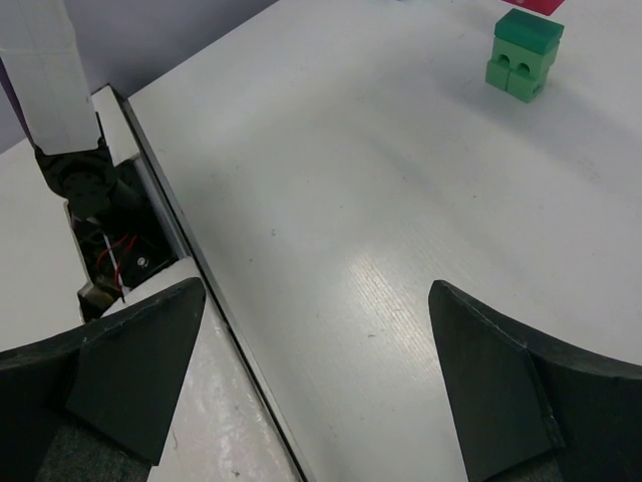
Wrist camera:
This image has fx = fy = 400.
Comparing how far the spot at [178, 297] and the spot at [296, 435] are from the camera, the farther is the spot at [296, 435].
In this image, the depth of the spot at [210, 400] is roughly 38 cm.
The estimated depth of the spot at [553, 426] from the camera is 7 cm.
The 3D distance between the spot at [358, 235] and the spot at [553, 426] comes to 36 cm.
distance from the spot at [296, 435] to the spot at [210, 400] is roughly 9 cm
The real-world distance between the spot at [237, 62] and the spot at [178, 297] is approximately 58 cm.
